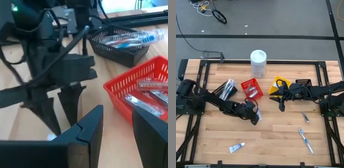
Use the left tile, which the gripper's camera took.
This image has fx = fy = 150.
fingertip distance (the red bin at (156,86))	22.0 cm
